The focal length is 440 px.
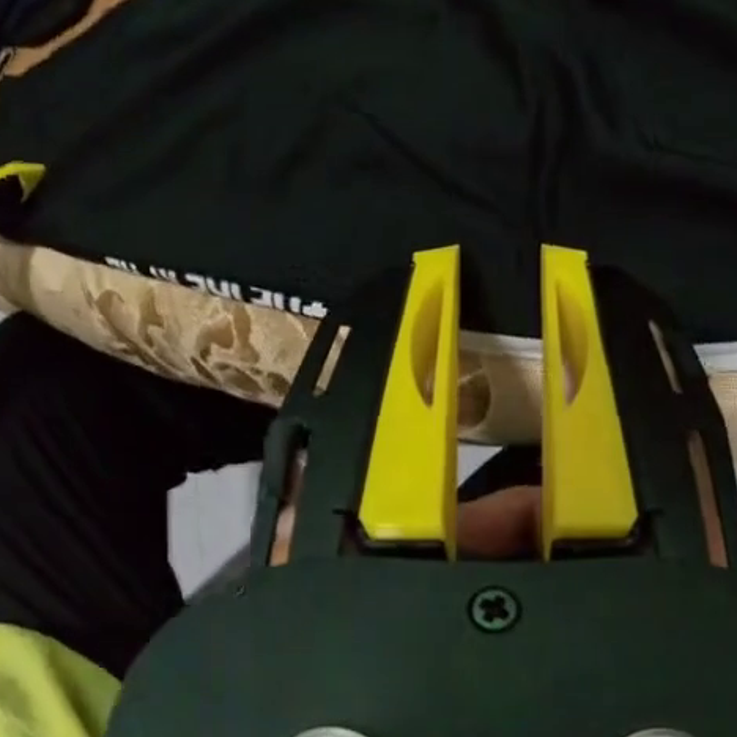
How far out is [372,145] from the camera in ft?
0.585

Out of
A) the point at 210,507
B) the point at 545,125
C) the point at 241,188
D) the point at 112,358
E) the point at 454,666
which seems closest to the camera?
the point at 454,666

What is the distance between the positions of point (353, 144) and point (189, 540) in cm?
111.7

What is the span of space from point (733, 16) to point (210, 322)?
30.4 cm

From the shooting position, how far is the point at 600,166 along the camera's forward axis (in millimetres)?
138

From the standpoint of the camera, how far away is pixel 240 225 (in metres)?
0.211

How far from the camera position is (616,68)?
13.0 cm

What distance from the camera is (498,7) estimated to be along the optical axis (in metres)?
0.147

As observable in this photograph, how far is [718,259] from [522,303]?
0.080 m

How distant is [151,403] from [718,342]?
1.643 ft

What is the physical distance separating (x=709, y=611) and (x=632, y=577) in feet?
0.038

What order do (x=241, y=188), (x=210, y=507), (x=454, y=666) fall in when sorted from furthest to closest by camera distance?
(x=210, y=507) > (x=241, y=188) > (x=454, y=666)

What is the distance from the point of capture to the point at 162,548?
460mm

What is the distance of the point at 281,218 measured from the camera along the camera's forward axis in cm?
20.1

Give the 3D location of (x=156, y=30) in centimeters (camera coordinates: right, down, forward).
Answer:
(-16.7, -21.6, 23.8)

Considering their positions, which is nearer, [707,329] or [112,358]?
[707,329]

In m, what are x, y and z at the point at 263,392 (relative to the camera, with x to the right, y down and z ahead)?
(-0.063, 0.015, 0.267)

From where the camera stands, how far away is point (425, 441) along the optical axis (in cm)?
7.6

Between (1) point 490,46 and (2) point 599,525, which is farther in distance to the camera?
(1) point 490,46

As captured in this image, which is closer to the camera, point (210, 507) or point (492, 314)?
point (492, 314)

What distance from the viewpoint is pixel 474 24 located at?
153mm

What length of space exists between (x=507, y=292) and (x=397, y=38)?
0.434 ft

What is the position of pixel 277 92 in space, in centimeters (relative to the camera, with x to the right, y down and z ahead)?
(-5.4, -13.5, 19.8)
